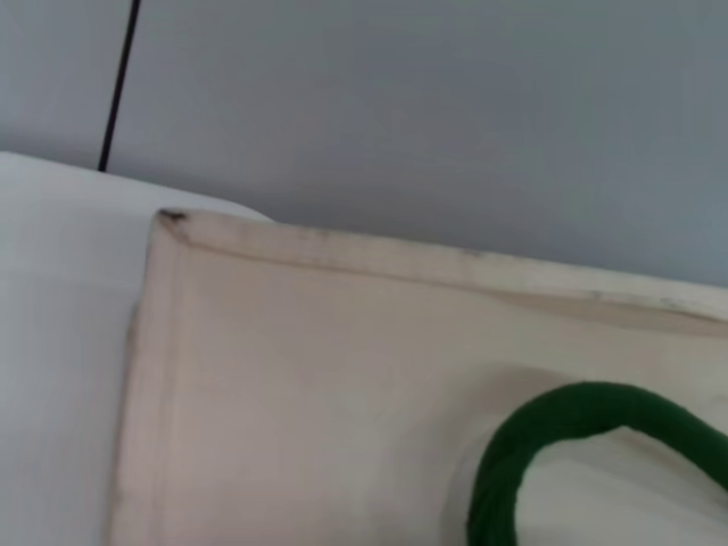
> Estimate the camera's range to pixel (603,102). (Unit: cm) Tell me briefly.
29.1 cm, roughly.
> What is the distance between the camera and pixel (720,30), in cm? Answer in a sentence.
That's 28.1 cm.
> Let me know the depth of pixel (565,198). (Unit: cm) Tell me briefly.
About 31.0 cm.
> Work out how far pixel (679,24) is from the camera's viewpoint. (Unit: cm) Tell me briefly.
Close to 28.0 cm.
